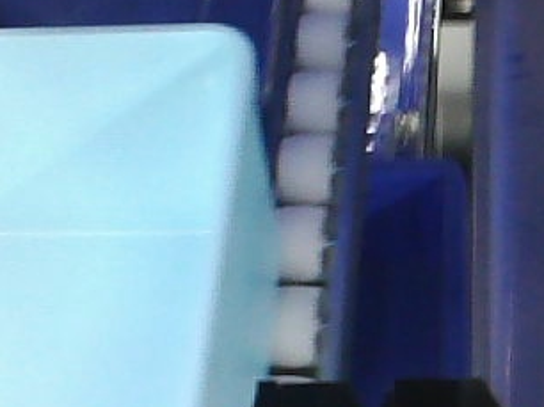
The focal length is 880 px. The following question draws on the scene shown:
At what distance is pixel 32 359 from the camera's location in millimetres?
323

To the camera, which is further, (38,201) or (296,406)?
(38,201)

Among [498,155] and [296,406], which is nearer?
[296,406]

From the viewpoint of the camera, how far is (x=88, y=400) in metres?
0.312

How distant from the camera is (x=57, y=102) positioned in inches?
11.74

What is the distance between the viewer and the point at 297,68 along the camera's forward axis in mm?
402

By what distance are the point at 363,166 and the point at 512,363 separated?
4.19 inches

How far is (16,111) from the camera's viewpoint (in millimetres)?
302

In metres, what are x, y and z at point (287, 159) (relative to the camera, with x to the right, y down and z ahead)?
(0.006, -0.019, 0.366)

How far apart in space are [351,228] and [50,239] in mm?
115

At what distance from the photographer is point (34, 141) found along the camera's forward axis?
1.026 feet

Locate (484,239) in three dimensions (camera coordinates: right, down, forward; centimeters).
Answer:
(7.9, 1.3, 32.3)

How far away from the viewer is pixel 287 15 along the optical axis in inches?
16.81

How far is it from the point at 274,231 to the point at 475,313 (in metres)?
0.078

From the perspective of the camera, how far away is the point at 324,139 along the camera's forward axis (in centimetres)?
37.3

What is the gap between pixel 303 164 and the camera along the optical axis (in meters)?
0.365

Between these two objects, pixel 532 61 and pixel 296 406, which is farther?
pixel 532 61

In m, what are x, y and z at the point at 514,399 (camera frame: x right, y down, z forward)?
(0.081, 0.066, 0.288)

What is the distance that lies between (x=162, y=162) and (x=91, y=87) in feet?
0.129

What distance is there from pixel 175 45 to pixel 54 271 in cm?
11.2

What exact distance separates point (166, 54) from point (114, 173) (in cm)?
6.2
